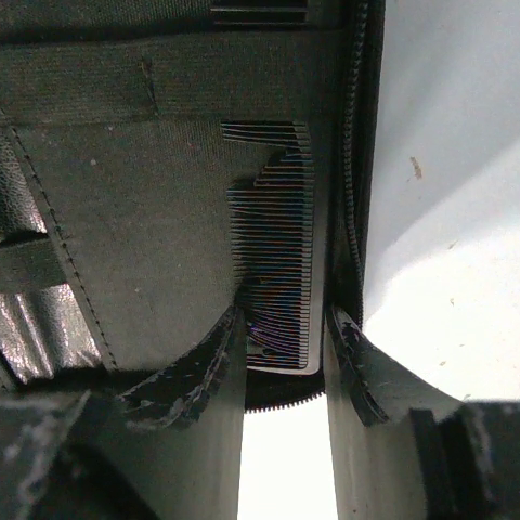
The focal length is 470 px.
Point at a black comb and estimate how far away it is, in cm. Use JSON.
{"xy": [273, 208], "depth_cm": 12.5}
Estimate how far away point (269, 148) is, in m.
0.12
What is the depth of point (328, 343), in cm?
13.8
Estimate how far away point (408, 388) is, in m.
0.08
